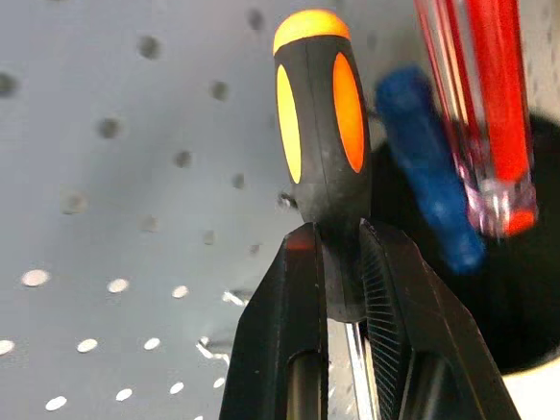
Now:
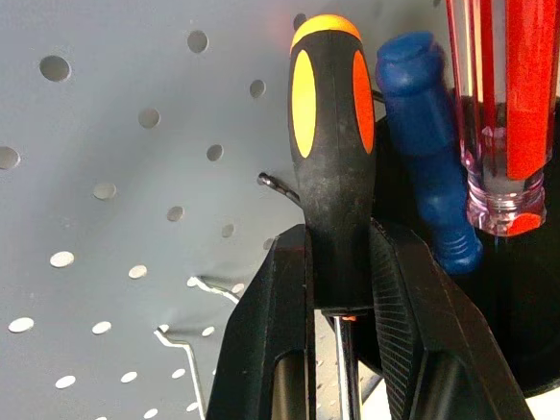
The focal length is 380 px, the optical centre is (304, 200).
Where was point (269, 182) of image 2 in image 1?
[287, 201]
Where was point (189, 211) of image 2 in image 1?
[219, 234]
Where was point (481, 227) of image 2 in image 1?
[482, 229]
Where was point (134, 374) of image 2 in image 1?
[181, 385]
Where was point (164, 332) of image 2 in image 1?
[205, 344]
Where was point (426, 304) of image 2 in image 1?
on the gripper
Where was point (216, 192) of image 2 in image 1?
[242, 215]
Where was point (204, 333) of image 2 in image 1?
hidden
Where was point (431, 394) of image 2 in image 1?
on the gripper
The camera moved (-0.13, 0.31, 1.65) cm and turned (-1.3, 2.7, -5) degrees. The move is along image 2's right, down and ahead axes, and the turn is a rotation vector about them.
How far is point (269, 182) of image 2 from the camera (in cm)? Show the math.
In image 1: (287, 201)
Lens distortion: small
Corrected for the turn = (287, 201) rotated by (1.3, -2.7, 5) degrees = (269, 190)
Shift in y = 190 - 182 = 8 px, too small to triangulate
Depth: about 15.3 cm
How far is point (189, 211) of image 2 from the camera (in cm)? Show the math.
In image 1: (219, 234)
Lens distortion: small
Corrected for the turn = (219, 234) rotated by (1.3, -2.7, 5) degrees = (198, 217)
Shift in x = 198 - 189 = 9 px, too small to triangulate
Depth: about 14.2 cm
